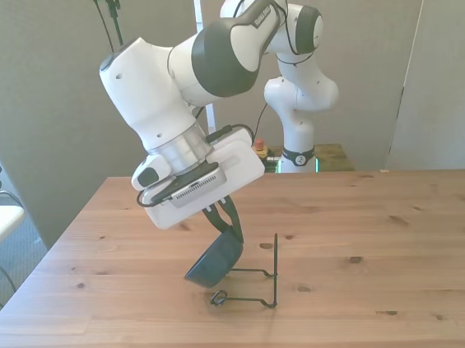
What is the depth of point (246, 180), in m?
0.518
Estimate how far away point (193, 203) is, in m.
0.518
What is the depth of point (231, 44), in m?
0.414
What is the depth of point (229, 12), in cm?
58.5
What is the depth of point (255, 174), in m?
0.515
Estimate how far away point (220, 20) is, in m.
0.425
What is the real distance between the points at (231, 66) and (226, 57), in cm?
1.2
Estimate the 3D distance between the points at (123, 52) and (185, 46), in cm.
8.7
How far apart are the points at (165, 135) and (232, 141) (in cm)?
10.1
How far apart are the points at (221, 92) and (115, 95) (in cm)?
13.9
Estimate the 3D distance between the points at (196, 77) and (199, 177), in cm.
14.7
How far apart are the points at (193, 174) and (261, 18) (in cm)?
26.3
